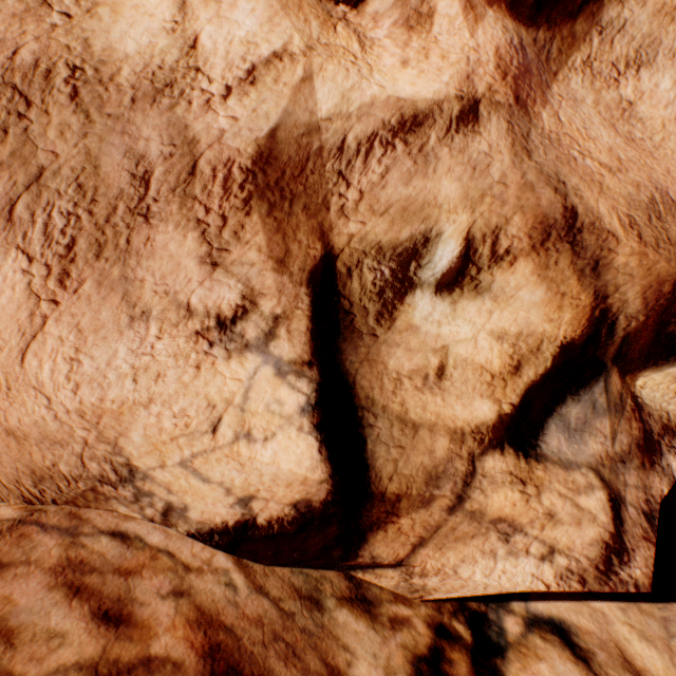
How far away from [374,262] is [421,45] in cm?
158

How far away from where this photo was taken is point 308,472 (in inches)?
86.6

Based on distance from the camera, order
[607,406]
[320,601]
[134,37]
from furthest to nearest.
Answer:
1. [607,406]
2. [320,601]
3. [134,37]

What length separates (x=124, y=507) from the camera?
8.65 feet

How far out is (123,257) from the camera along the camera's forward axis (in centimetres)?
210

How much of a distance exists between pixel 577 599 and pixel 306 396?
3.61m

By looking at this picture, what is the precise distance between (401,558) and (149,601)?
1.77m

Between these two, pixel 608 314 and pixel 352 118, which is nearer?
pixel 352 118

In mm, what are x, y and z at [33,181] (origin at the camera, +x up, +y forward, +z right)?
(933, 2010, -1812)

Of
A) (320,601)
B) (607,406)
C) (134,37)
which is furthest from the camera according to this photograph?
(607,406)

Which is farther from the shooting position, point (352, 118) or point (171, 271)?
point (352, 118)

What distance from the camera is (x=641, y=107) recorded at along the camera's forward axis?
325 centimetres

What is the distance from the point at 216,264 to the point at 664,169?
4.05 metres

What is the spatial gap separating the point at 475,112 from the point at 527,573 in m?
3.41

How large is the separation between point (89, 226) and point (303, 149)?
1.45m

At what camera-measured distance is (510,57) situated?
2.64 meters

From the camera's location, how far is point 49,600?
6.48 ft

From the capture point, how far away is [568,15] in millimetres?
3008

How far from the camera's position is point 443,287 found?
2.60 m

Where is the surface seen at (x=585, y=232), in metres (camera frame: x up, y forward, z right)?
(0.76, 2.44, 1.79)

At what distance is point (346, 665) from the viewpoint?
2.27 metres

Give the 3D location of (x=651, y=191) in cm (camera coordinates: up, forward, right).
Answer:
(120, 277, 257)
